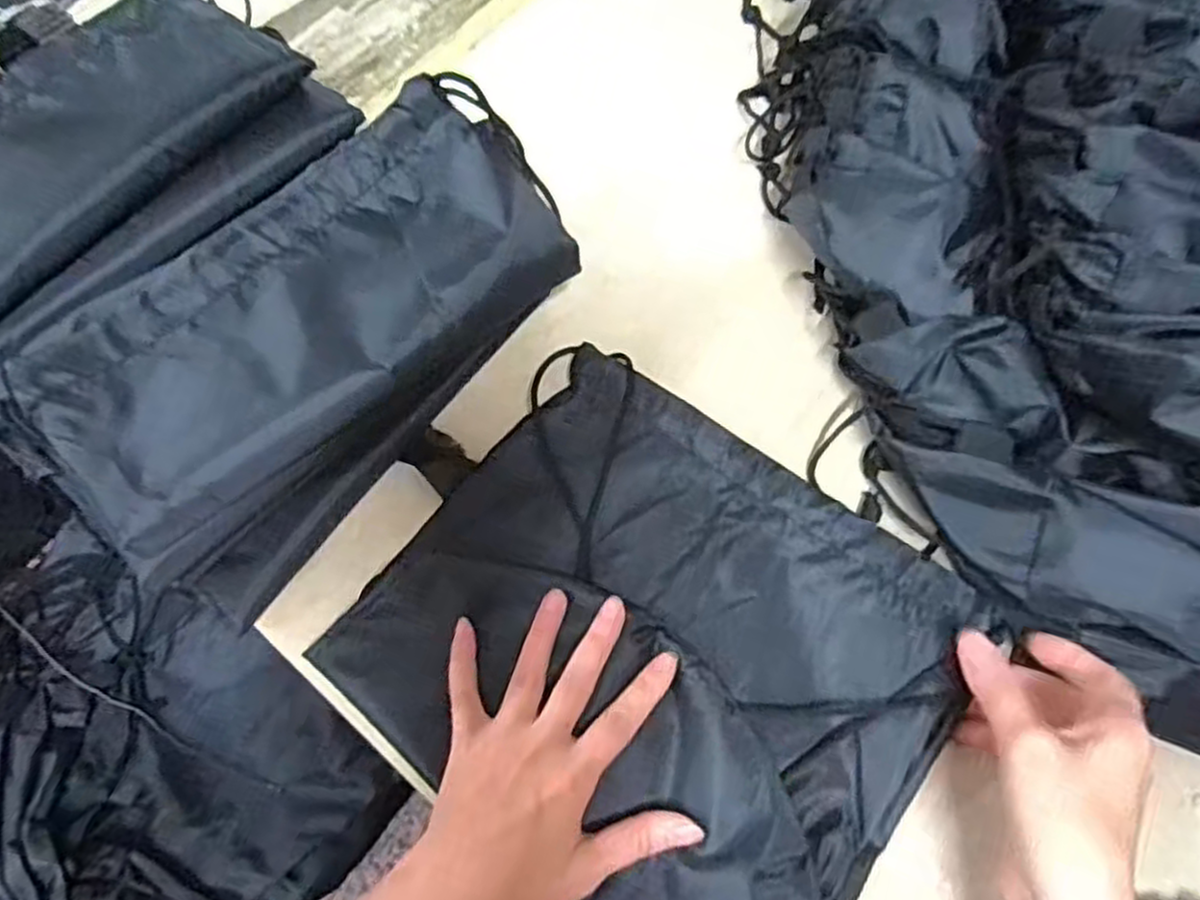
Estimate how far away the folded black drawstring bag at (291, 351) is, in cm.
42.6
